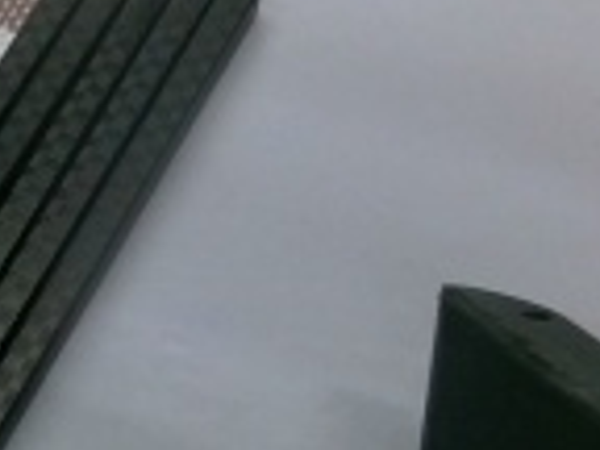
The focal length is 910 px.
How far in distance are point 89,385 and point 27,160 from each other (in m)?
0.036

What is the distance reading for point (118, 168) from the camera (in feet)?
0.422

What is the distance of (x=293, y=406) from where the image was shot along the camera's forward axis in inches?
4.73

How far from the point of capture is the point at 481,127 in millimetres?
148

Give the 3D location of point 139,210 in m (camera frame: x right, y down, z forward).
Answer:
(-0.023, -0.002, 0.131)

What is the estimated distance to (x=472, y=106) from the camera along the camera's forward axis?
0.150 metres

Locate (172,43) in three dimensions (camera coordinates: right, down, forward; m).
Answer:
(-0.020, -0.028, 0.141)

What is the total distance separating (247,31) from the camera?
15.1 centimetres

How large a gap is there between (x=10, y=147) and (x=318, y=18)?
0.185ft

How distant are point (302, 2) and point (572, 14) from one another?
0.043 metres

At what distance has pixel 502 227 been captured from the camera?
13.9 centimetres

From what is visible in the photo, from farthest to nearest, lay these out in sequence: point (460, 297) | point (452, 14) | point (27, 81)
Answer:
1. point (452, 14)
2. point (27, 81)
3. point (460, 297)

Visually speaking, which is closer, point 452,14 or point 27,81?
point 27,81

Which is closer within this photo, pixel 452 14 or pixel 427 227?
pixel 427 227

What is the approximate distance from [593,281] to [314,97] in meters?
0.048

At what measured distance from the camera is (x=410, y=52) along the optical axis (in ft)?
0.506

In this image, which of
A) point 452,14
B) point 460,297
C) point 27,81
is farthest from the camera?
point 452,14

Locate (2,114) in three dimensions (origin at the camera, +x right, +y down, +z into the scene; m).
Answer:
(-0.044, -0.017, 0.131)

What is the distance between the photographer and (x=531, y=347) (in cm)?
8.4

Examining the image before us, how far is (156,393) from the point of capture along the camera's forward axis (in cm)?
11.8

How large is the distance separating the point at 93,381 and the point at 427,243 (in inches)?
2.02

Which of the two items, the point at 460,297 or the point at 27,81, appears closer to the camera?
the point at 460,297
